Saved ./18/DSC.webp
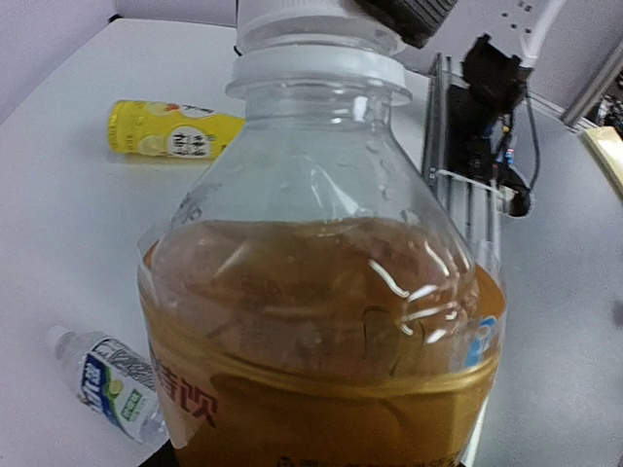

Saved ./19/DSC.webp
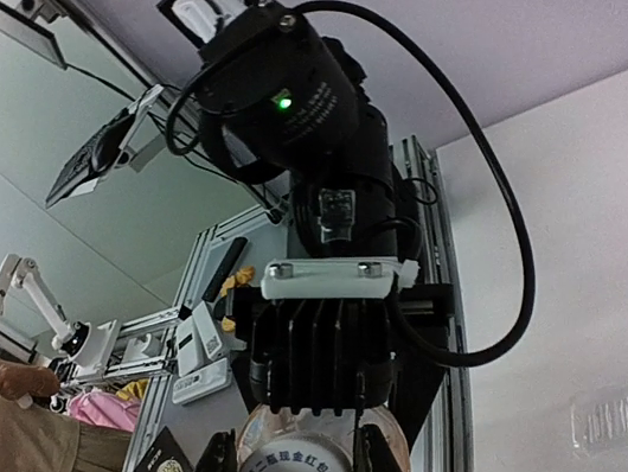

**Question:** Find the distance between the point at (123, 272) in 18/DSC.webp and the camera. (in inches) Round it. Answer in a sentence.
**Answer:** The estimated depth of the point at (123, 272) in 18/DSC.webp from the camera is 12 inches.

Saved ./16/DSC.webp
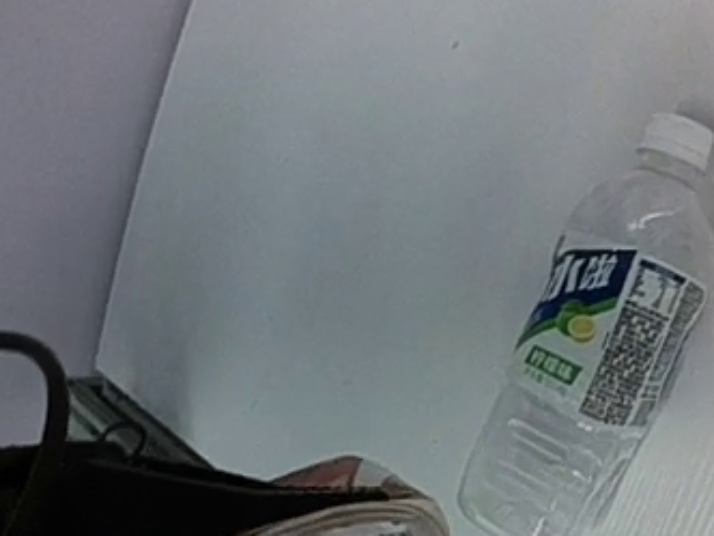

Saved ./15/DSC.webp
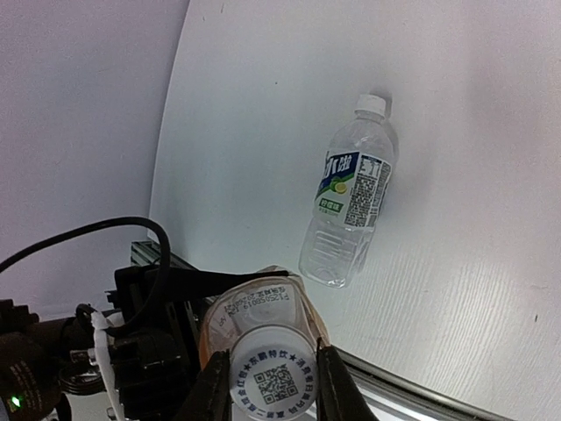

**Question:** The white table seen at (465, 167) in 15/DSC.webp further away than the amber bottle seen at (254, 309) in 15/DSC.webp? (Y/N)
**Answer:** Y.

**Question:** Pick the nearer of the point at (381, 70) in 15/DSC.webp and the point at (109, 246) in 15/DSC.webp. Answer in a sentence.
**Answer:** When the point at (381, 70) in 15/DSC.webp and the point at (109, 246) in 15/DSC.webp are compared by distance to the camera, the closer is the point at (381, 70) in 15/DSC.webp.

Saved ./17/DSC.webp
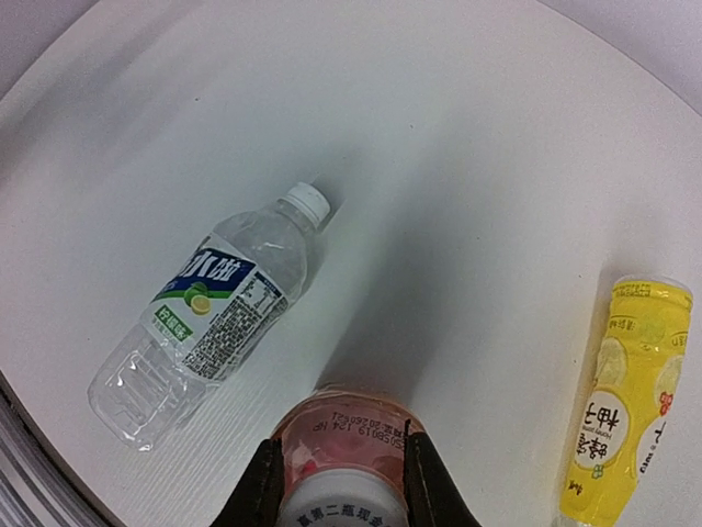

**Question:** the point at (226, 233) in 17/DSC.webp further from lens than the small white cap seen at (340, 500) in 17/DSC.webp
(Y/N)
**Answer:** Y.

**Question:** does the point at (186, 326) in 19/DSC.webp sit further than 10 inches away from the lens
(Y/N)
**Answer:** Y.

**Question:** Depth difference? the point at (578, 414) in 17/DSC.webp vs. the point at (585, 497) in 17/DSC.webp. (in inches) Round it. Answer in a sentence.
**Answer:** Along the optical axis, the point at (578, 414) in 17/DSC.webp lies beyond the point at (585, 497) in 17/DSC.webp by 2 inches.

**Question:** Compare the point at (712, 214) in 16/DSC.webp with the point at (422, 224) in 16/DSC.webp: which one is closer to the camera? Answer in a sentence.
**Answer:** Between the point at (712, 214) in 16/DSC.webp and the point at (422, 224) in 16/DSC.webp, the one closer to the camera is the point at (712, 214) in 16/DSC.webp.

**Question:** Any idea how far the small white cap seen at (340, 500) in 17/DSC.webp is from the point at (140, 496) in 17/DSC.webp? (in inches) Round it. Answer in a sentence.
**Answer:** Going straight from the small white cap seen at (340, 500) in 17/DSC.webp to the point at (140, 496) in 17/DSC.webp covers 10 inches.

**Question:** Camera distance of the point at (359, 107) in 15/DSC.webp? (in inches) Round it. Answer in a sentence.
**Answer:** The z-distance from the camera to the point at (359, 107) in 15/DSC.webp is 11 inches.

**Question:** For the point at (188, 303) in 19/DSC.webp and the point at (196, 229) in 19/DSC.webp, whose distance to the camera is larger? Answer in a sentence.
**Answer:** Of the pair the point at (188, 303) in 19/DSC.webp and the point at (196, 229) in 19/DSC.webp, the one farther out is the point at (196, 229) in 19/DSC.webp.

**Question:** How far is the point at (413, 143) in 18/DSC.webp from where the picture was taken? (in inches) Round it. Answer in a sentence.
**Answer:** Seen from the camera, the point at (413, 143) in 18/DSC.webp lies at a depth of 17 inches.

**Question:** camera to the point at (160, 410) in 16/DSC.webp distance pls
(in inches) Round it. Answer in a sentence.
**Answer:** The point at (160, 410) in 16/DSC.webp has a depth from the camera of 24 inches.

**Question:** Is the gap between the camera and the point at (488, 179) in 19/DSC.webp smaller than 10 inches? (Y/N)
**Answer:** N.

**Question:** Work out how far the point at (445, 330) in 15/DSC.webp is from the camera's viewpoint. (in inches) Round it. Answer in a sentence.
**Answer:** Measured from the camera, the point at (445, 330) in 15/DSC.webp is 10 inches away.

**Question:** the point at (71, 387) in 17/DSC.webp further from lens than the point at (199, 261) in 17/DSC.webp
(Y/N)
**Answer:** Y.

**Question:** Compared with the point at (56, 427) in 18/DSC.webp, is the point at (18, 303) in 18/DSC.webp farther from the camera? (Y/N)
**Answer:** Y.

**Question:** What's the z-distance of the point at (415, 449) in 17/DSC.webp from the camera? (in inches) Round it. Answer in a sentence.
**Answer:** The camera sees the point at (415, 449) in 17/DSC.webp at a depth of 3 inches.

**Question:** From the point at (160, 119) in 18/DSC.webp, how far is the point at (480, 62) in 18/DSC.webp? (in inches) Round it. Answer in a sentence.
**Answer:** The segment joining the point at (160, 119) in 18/DSC.webp and the point at (480, 62) in 18/DSC.webp has a length of 15 inches.

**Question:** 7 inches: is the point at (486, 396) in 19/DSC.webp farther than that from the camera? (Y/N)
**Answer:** Y.

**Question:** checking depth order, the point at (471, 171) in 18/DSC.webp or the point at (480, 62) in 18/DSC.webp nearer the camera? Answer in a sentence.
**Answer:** Comparing the point at (471, 171) in 18/DSC.webp and the point at (480, 62) in 18/DSC.webp, the smaller distance from the camera belongs to the point at (480, 62) in 18/DSC.webp.

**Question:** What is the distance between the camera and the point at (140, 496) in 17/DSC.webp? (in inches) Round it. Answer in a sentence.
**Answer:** Relative to the camera, the point at (140, 496) in 17/DSC.webp sits at a depth of 9 inches.

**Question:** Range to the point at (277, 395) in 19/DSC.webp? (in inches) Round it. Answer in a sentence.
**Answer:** In camera coordinates, the point at (277, 395) in 19/DSC.webp has a depth of 4 inches.

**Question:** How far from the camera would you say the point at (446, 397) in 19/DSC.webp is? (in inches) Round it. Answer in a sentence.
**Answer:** The camera is separated from the point at (446, 397) in 19/DSC.webp by 16 inches.

